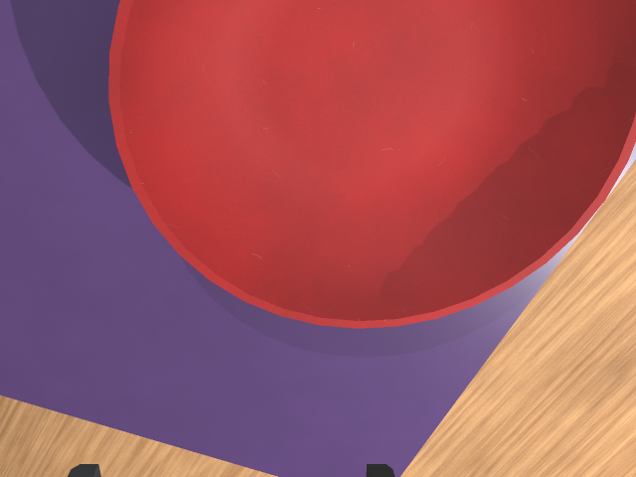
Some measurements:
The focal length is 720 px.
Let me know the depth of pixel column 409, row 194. approximately 24.5 cm
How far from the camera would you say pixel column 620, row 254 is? approximately 27.0 cm
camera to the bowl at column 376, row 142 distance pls approximately 23.7 cm
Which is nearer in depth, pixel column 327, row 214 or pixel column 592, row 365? pixel column 327, row 214
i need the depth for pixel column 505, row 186 approximately 23.6 cm
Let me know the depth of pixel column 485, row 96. approximately 23.1 cm
